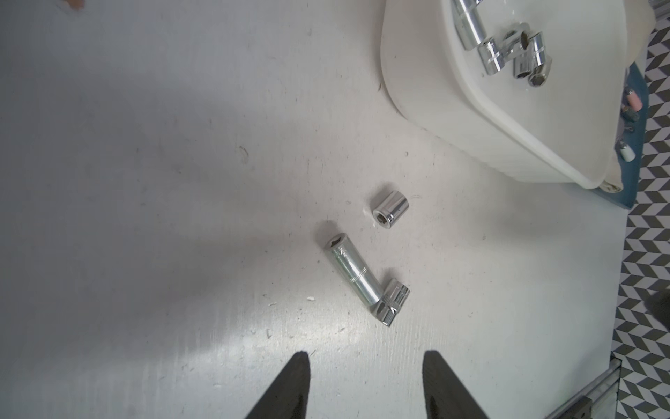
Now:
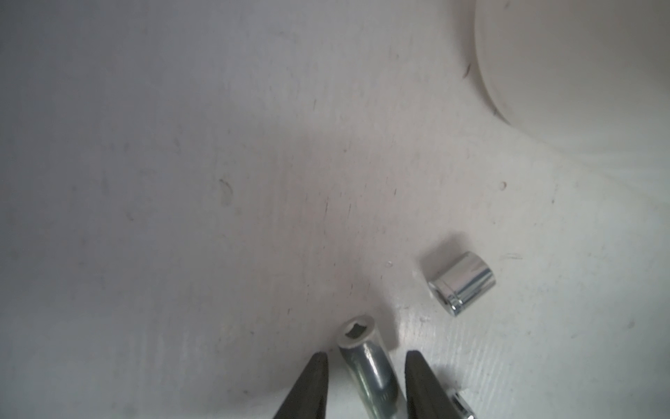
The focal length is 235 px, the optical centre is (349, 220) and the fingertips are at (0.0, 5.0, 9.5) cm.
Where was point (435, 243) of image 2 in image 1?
[374, 188]
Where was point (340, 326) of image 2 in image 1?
[323, 245]
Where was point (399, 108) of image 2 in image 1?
[345, 106]
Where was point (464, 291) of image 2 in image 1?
[394, 212]
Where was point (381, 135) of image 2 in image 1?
[336, 122]
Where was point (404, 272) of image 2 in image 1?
[358, 207]
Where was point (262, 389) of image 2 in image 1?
[275, 292]
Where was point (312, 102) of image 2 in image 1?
[294, 100]
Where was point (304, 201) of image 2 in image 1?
[294, 161]
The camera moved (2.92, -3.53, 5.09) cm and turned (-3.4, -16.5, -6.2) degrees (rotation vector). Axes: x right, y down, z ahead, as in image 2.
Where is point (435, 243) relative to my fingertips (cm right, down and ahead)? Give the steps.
In image 1: (374, 188)
Lens distortion: small, but non-square pixels can throw off triangulation
Depth by eye ≈ 10.2 cm
Right of the camera = (x - centre x) * depth / focal length = (435 - 349) * 10.2 / 235 = 3.7 cm
Down from the camera = (y - centre y) * depth / focal length = (243 - 220) * 10.2 / 235 = 1.0 cm
From the fingertips = (right, down, depth) - fingertips = (3.7, 1.0, 10.2) - (0.0, 5.0, 9.5) = (3.7, -4.0, 0.7) cm
Is that point where the fingertips would close? no
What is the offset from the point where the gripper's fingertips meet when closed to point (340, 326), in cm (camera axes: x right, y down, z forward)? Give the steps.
In image 1: (323, 245)
Lens distortion: small
With the camera's turn undone = (323, 245) rotated by (3.4, 16.5, 6.2) degrees = (389, 232)
Shift in y = 232 - 326 = -94 px
Pixels from centre = 232 - 220 = 12 px
Depth = (focal length * move down - pixels from centre * move ahead) / shift = (235 * (-3.53) - 12 * 5.09) / (-94) = (-829.55 - 61.08) / (-94) = -890.63 / (-94) = 9.5 cm
Right of the camera ≈ -0.4 cm
Down from the camera ≈ 4.0 cm
From the fingertips = (right, down, depth) - fingertips = (-0.4, 4.0, 9.5) - (0.0, 5.0, 9.5) = (-0.4, -1.0, 0.0) cm
Is that point where the fingertips would close? yes
